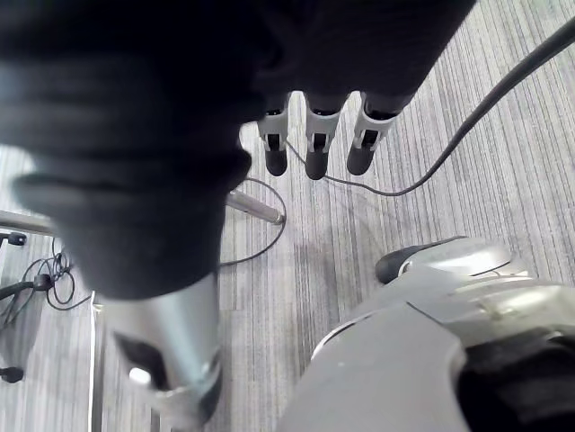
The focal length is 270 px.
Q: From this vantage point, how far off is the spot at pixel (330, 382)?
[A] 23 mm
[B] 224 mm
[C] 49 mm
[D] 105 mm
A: D
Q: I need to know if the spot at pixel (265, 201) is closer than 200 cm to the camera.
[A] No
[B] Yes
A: B
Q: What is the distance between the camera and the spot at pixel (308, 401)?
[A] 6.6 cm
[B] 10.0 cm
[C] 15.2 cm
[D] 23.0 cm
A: B
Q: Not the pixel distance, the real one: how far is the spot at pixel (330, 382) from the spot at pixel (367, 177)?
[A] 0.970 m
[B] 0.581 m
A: B
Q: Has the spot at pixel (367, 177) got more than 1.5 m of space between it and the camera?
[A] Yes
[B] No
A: B
